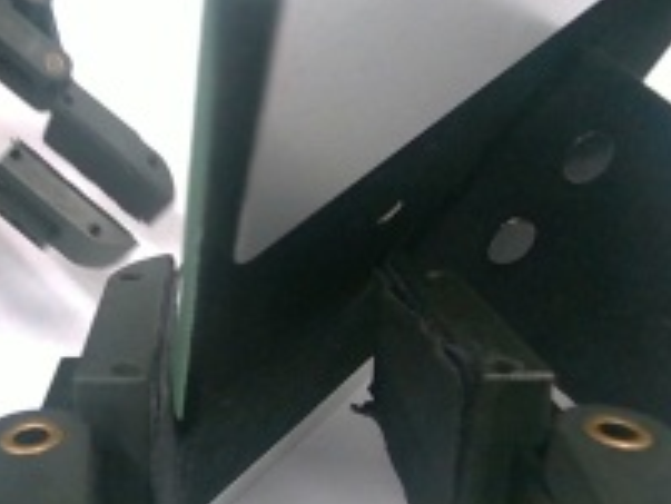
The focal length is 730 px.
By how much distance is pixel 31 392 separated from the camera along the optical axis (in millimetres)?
192

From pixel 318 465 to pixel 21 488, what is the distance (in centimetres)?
13.2

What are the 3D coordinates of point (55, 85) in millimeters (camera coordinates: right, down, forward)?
(-77, -46, 191)

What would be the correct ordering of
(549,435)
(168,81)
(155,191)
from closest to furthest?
(549,435) < (155,191) < (168,81)

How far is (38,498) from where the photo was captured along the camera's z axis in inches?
2.22

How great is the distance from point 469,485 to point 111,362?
3.9cm

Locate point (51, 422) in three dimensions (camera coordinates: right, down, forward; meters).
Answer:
(-0.027, 0.016, 0.066)

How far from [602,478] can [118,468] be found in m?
0.044

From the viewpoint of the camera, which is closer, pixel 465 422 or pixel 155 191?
pixel 465 422

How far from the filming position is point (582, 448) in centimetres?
7.0

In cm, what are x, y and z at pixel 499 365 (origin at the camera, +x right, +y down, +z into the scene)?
(1.6, 1.1, 7.6)

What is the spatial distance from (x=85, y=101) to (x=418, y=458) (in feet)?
0.494

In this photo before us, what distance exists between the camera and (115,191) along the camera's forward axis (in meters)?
0.205

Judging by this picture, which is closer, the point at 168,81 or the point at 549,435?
the point at 549,435

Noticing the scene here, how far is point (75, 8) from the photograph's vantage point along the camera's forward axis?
1.086 feet

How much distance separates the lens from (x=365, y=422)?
0.633 ft

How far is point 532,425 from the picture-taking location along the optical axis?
2.99 inches

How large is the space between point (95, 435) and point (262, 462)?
0.395 feet

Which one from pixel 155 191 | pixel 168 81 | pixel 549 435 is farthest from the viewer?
pixel 168 81

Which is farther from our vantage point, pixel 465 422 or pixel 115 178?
pixel 115 178

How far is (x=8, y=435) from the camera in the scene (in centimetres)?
6.4

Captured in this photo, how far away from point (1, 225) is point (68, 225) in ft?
0.237

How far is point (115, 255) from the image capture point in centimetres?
18.4
